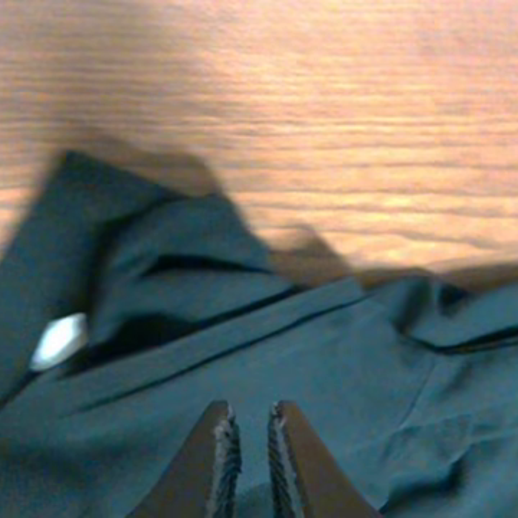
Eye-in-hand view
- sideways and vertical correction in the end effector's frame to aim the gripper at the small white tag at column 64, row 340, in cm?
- Left by 9.3 cm / down by 6.3 cm.
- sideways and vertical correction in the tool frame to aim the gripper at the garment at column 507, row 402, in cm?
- Right by 15.9 cm / down by 13.6 cm.
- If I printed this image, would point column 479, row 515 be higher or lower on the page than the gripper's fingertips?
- Lower.
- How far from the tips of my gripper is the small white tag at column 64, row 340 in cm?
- 16.2 cm.
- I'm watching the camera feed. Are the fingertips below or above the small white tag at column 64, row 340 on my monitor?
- Below.
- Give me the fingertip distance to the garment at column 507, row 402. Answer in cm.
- 25.9 cm.
